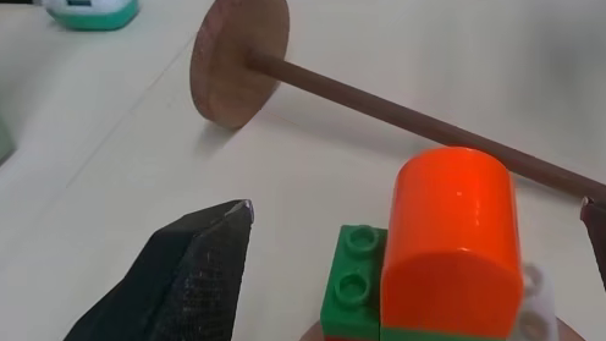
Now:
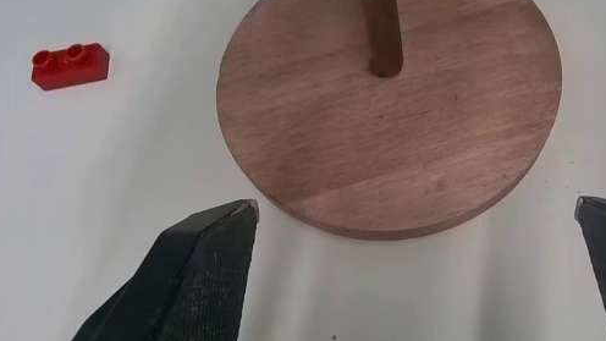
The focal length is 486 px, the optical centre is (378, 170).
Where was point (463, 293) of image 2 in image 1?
out of view
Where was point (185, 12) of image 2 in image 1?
out of view
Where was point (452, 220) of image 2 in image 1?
out of view
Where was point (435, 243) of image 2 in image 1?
out of view
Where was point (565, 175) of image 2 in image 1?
out of view
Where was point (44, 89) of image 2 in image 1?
out of view
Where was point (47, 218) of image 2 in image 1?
out of view
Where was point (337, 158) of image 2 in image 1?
out of view
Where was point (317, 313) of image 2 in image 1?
out of view
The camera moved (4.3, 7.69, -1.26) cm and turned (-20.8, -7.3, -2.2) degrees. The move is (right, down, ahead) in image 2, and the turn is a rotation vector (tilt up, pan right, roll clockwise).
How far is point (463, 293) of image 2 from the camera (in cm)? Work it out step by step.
Same point in image 1: out of view, so can't triangulate
Depth: about 17.0 cm
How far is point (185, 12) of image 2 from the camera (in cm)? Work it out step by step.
Same point in image 1: out of view, so can't triangulate
Depth: about 24.2 cm
